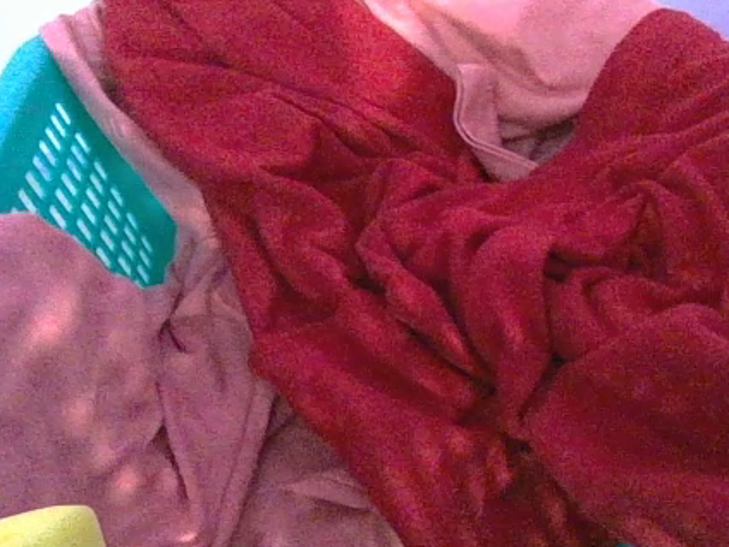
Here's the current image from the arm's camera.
> How far from the camera would you say the spot at pixel (52, 276) is?
17.8 cm
> How far off is the spot at pixel (9, 276) from whoever took this picture?
16.6 cm
> Given the spot at pixel (42, 274) and the spot at pixel (594, 4), return the one closer to the camera.
The spot at pixel (42, 274)
> Calculate the distance from the spot at pixel (692, 221) to the spot at pixel (42, 274).
17.9 cm
> The spot at pixel (594, 4) and the spot at pixel (310, 386): distance?
18.9 cm
> Order the spot at pixel (4, 284) and the spot at pixel (310, 386) by distance to the camera: which is closest?
The spot at pixel (4, 284)
